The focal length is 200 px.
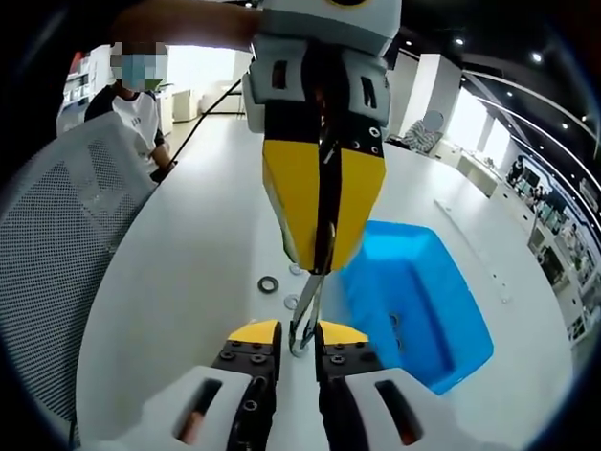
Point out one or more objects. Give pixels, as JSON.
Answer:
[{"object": "tweezers", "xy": [317, 285]}]

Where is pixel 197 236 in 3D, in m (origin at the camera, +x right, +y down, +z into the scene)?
(-0.116, 0.012, 0.207)

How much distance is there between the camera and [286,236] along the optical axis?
0.08 m

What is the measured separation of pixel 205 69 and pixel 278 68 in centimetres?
475.2

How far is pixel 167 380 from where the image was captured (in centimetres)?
9.1

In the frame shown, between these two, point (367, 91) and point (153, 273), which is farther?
point (153, 273)

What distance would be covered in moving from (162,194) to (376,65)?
0.31 metres

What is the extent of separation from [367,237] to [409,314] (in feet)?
0.31

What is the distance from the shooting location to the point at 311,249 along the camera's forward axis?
0.07 metres

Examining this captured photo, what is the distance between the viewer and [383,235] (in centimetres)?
20.1

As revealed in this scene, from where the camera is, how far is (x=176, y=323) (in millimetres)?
130

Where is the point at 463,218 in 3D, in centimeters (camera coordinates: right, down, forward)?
(40.4, -2.0, 38.1)

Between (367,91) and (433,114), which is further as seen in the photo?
(433,114)

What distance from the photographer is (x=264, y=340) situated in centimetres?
8.0

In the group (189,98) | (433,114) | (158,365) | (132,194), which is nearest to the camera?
(158,365)

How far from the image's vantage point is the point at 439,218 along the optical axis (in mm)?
349

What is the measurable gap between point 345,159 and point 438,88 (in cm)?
462.1

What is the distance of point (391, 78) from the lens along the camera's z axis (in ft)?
10.10
